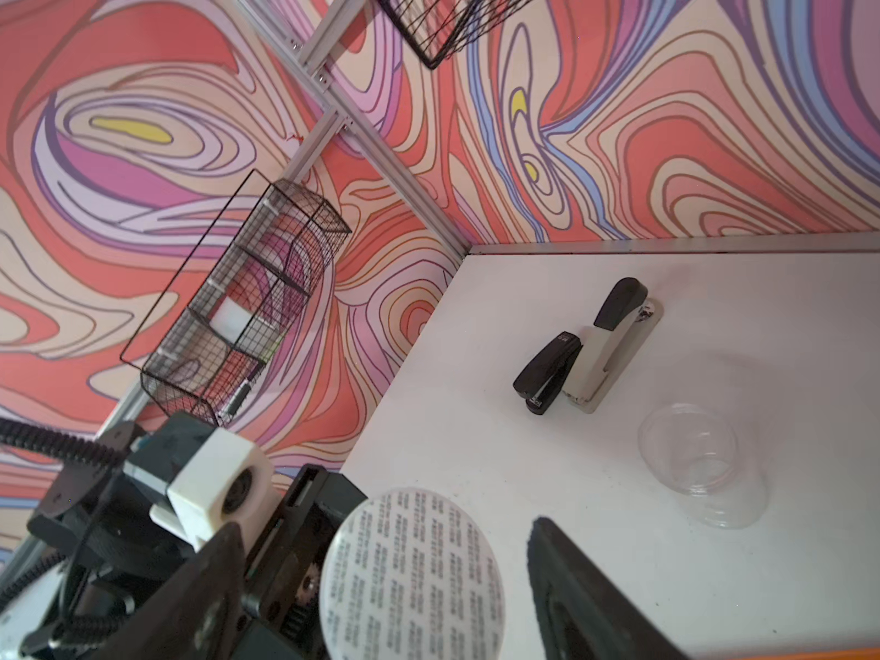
Question: If you slide a card upward over the picture from the bottom, which of the round white printed disc or the stapler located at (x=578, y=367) disappears sooner? Answer in JSON.
Answer: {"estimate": "the round white printed disc"}

Question: Does a tool sliding straight from the round white printed disc to the stapler move toward the image's left edge? Answer in JSON.
Answer: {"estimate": "no"}

Question: Is the stapler most distant from the left or right edge of the photo? Answer in JSON.
Answer: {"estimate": "left"}

